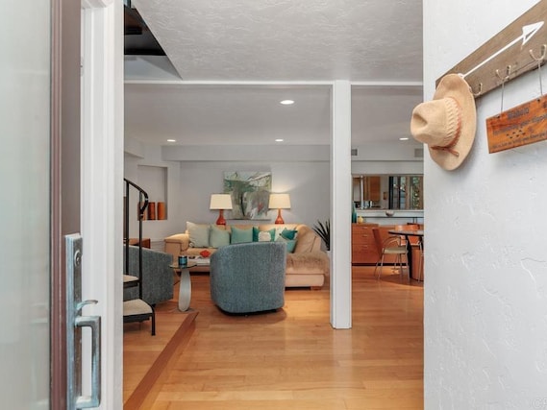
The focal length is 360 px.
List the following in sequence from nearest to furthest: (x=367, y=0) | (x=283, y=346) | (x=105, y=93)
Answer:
(x=105, y=93), (x=367, y=0), (x=283, y=346)

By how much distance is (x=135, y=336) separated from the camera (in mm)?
2893

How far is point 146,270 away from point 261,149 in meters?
3.93

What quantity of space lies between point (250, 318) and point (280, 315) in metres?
0.34

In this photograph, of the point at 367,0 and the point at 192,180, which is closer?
the point at 367,0

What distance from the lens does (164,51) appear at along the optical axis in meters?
2.79

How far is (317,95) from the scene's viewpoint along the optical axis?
3.96 meters

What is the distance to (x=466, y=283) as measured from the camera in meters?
1.16

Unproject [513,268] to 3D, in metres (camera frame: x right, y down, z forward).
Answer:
(0.63, 0.17, 0.94)

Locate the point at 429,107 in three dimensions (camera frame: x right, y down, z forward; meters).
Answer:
(0.50, -0.31, 1.15)

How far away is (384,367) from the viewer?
2710 millimetres

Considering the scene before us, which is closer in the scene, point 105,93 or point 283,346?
point 105,93

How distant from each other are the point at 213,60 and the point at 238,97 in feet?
3.44

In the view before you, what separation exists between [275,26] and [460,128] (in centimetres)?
167

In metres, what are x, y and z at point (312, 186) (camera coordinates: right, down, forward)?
(0.84, -0.39, 7.66)

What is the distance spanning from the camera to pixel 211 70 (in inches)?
125

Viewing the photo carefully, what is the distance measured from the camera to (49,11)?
0.70 m

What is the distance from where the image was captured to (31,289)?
0.68 metres

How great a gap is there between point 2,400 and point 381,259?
6649 millimetres

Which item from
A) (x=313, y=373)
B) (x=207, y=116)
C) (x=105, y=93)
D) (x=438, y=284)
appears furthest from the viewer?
(x=207, y=116)

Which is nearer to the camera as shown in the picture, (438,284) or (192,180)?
(438,284)

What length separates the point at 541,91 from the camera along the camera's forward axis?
2.70 ft

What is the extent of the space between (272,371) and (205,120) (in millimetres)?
3592
